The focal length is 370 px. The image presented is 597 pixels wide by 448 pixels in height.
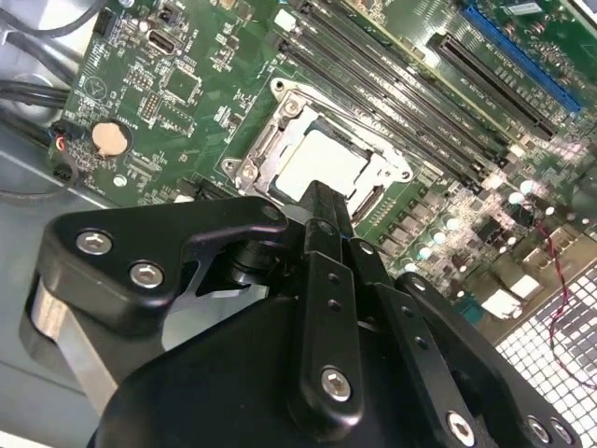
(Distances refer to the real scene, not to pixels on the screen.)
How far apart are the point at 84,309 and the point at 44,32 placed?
21.6 centimetres

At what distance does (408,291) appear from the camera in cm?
11.4

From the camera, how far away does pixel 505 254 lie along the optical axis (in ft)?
0.854

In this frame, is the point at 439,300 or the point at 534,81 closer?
the point at 439,300

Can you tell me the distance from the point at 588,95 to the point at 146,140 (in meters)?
0.243

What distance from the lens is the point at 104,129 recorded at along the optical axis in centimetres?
21.3

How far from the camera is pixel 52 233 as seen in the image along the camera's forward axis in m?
0.067

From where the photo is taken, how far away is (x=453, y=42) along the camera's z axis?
192mm

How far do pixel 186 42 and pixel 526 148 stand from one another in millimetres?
199

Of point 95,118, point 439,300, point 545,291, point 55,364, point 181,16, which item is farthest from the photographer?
point 545,291

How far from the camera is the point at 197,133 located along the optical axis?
22.2 cm

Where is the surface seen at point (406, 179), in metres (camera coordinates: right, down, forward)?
(0.070, -0.027, 0.235)

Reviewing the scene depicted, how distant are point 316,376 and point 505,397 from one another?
51 mm

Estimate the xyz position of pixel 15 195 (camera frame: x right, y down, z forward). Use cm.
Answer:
(-15.0, -1.4, 19.4)

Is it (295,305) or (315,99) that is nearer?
(295,305)

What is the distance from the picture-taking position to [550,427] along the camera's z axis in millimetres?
79

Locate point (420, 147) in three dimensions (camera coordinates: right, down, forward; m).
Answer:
(0.075, -0.045, 0.225)

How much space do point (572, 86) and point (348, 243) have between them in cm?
15.9

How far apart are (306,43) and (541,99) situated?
142 millimetres

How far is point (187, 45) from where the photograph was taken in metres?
0.200

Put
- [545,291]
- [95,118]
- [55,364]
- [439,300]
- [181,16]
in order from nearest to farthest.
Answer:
[55,364]
[439,300]
[181,16]
[95,118]
[545,291]

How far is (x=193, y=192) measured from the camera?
0.221 meters
